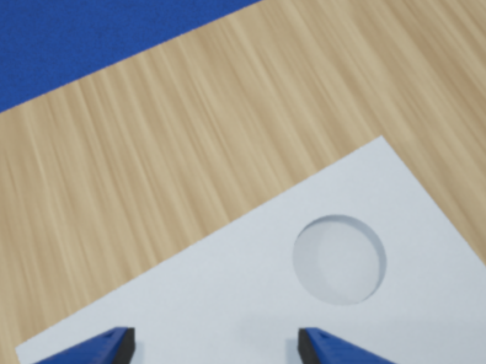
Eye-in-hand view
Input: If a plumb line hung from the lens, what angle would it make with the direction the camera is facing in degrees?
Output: 20 degrees.
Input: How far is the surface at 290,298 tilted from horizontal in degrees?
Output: 0 degrees.
